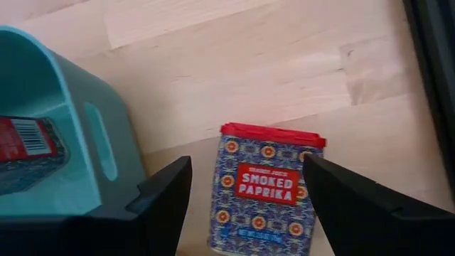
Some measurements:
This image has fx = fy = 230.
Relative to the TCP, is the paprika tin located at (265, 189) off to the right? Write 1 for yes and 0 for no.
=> 1
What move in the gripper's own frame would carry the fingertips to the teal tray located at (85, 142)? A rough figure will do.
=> left 8 cm, up 1 cm, forward 1 cm
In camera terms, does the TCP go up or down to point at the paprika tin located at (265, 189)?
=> down
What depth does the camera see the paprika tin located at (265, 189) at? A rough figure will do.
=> 14 cm
